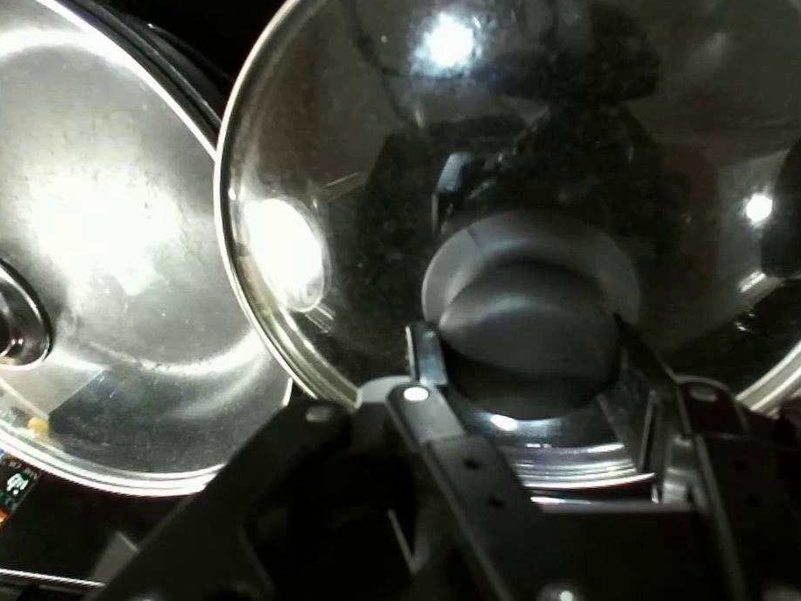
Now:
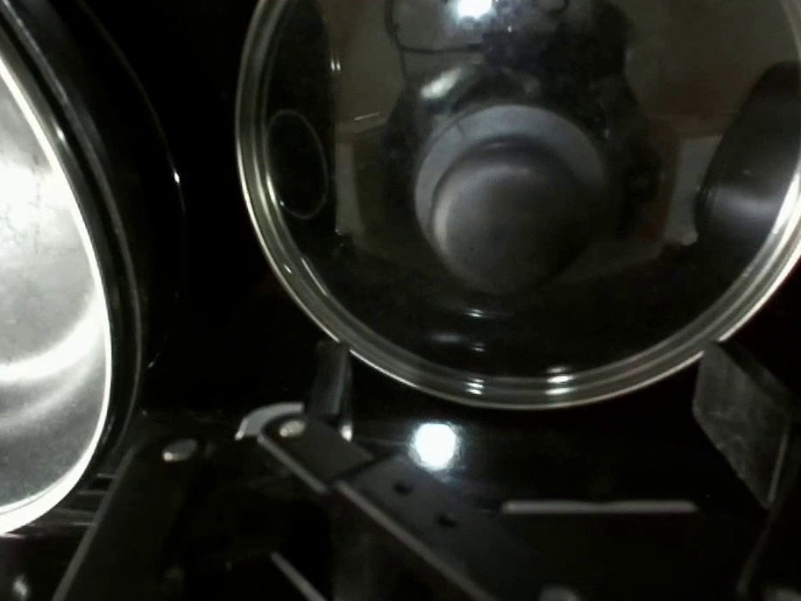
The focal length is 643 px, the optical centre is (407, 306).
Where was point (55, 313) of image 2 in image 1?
[234, 322]
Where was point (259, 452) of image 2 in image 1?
on the gripper
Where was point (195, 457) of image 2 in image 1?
on the gripper
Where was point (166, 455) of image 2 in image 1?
on the gripper
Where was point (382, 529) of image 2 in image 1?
on the gripper
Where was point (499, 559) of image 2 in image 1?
on the gripper
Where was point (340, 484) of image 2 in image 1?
on the gripper
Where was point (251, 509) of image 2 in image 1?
on the gripper
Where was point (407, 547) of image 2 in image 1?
on the gripper
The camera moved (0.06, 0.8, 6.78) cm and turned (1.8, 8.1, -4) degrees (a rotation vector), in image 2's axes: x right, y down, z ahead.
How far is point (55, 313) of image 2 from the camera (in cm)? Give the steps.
Match in image 1: (234, 322)
Lens distortion: small
Without the rotation = (234, 322) rotated by (-1.8, -8.1, 4) degrees = (130, 328)
Disparity in x = 130 - 55 = 75 px
Pixels from centre = 130 - 407 = -277 px
Depth = (focal length * move right - pixels from centre * move ahead) / disparity = (643 * 0.06 - (-277) * 6.78) / 75 = (38.58 - (-1878.06)) / 75 = 1916.64 / 75 = 25.6 cm
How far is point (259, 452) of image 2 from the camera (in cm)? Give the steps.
Match in image 1: it moves with the camera, so can't triangulate
Depth ~ 11.3 cm
